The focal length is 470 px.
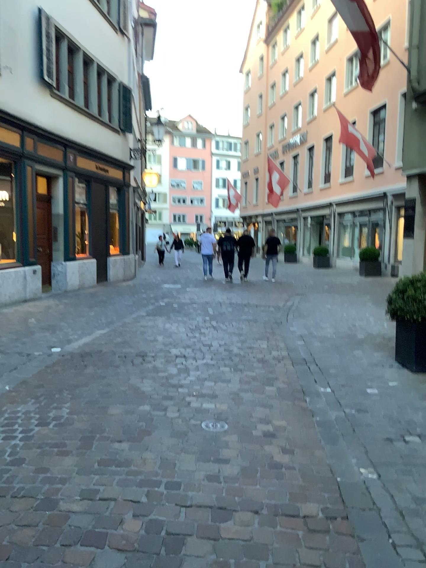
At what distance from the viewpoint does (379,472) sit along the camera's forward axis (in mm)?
2758

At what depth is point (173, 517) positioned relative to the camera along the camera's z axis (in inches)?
85.7

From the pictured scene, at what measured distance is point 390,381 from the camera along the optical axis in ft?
14.7

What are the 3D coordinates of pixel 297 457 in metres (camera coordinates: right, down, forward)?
(0.52, 1.09, 2.87)

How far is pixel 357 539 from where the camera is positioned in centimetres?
211

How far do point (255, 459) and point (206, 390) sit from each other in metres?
1.29

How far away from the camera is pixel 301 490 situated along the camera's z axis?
2.48 metres

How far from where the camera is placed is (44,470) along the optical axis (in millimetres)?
2611

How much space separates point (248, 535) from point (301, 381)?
8.18 feet

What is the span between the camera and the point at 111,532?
6.70 feet

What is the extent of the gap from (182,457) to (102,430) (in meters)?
0.66

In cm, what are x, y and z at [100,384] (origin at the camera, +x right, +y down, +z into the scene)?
(-100, 95, 422)

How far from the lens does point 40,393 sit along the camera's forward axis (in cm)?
402

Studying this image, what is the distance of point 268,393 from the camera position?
13.4 ft

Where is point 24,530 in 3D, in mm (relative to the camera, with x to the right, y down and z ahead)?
(-822, 1105, 2070)
